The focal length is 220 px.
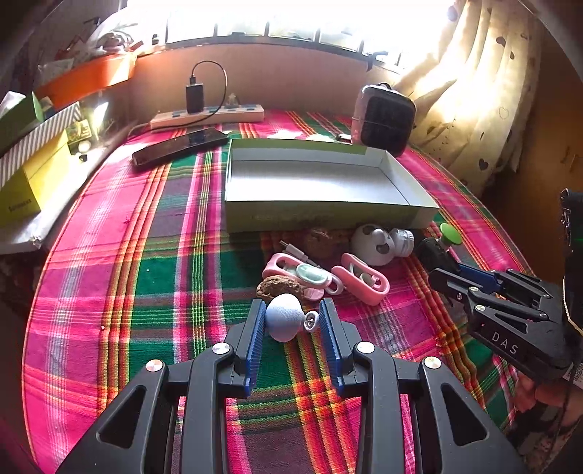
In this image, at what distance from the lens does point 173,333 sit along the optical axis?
0.134 m

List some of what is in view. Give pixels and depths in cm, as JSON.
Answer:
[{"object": "dark phone", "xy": [180, 146], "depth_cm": 29.6}, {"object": "pale blue ball", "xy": [284, 317], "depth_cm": 10.9}]

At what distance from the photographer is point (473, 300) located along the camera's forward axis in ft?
0.374

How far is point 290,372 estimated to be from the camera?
0.427 feet

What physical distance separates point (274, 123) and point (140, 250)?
39.7 cm

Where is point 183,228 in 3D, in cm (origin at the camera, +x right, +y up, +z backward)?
(-10.5, 1.9, -20.0)

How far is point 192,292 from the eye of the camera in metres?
0.159

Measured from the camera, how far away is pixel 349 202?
196 millimetres

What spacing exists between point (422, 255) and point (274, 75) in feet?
1.923

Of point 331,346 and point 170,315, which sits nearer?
point 331,346

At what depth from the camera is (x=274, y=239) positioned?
205 mm

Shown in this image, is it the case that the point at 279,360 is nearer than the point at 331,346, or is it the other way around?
the point at 331,346

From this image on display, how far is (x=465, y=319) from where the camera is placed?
6.59 inches

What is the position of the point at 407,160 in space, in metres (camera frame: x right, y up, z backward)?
(0.249, 0.188, -0.413)

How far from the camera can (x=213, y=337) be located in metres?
0.138

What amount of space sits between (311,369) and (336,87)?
684 millimetres

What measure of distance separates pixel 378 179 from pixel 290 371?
0.944 ft
